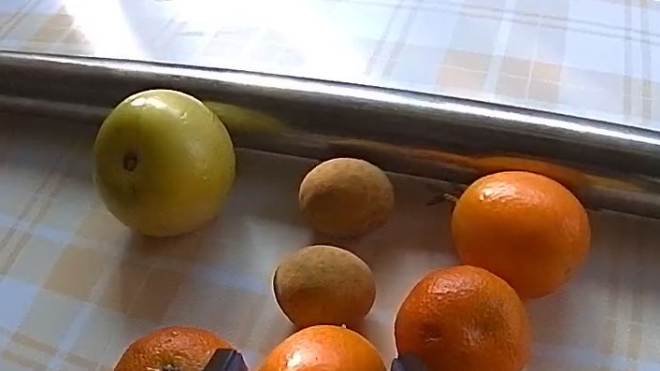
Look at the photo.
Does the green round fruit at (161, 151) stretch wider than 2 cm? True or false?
True

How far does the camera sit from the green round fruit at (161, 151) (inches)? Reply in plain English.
The depth of the green round fruit at (161, 151) is 8.9 in.

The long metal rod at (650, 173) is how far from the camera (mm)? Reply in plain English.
Along the camera's viewing axis, the long metal rod at (650, 173) is 214 mm out.

